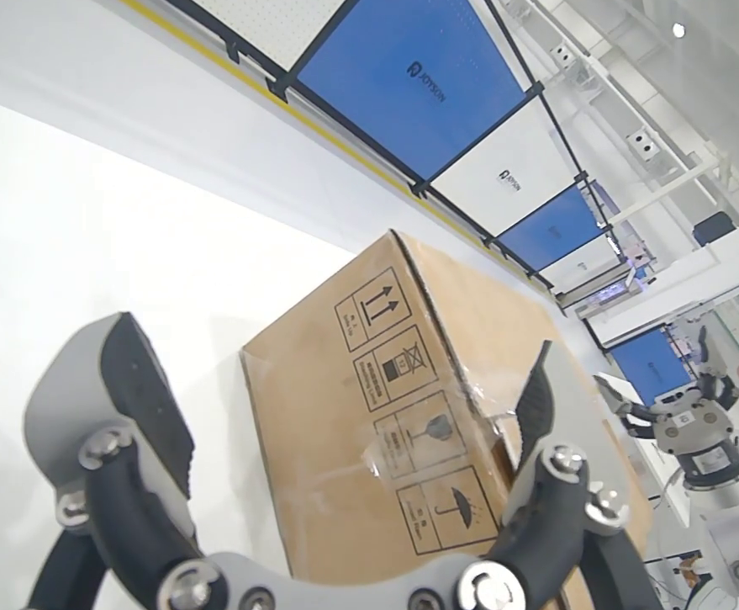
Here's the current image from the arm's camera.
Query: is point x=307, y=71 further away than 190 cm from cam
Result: yes
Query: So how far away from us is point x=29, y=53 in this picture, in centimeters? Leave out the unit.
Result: 110.9
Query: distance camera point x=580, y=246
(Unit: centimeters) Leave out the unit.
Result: 538.5
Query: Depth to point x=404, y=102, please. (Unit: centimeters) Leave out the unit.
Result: 270.6
